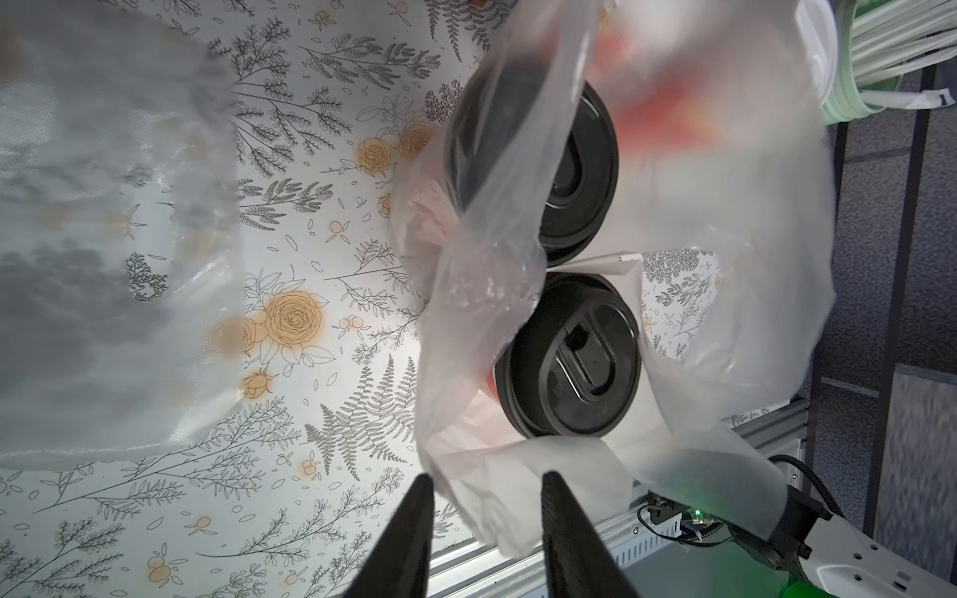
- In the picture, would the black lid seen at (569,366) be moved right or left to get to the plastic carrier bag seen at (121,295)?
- Left.
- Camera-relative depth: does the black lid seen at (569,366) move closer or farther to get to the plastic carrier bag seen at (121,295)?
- Farther.
